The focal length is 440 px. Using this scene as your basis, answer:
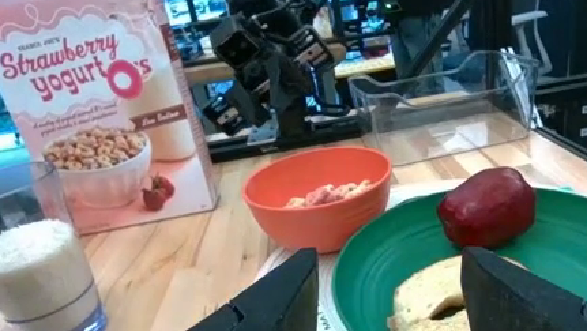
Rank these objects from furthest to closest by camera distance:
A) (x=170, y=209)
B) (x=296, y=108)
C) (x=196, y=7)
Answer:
1. (x=196, y=7)
2. (x=296, y=108)
3. (x=170, y=209)

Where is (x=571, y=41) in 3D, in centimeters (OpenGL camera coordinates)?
(203.0, 91.4, -303.0)

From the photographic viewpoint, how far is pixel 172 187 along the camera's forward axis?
1.968ft

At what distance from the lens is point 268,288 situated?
81 millimetres

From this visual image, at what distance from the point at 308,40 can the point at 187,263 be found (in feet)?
0.997

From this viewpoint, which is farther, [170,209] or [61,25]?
[170,209]

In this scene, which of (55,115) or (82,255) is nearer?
(82,255)

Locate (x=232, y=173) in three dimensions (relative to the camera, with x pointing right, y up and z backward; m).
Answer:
(-0.095, -0.014, -0.725)

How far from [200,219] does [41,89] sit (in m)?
0.234

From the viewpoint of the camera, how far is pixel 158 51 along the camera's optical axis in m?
0.543

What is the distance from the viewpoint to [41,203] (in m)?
0.367

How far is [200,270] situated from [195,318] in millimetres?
77

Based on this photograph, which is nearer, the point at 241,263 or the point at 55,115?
the point at 241,263

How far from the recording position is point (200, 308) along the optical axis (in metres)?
0.413

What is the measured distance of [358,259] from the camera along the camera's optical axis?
0.369 meters

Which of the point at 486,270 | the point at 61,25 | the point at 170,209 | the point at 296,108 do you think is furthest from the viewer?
the point at 296,108

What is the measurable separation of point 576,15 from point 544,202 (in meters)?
3.291

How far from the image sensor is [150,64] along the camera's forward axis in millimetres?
548

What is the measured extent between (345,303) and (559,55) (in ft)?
11.428

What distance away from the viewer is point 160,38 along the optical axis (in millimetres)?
538

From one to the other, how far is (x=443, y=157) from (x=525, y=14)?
7.720 ft

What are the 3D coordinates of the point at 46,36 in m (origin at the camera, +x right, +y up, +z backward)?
(-0.267, 0.141, -0.528)

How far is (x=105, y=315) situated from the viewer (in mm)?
429
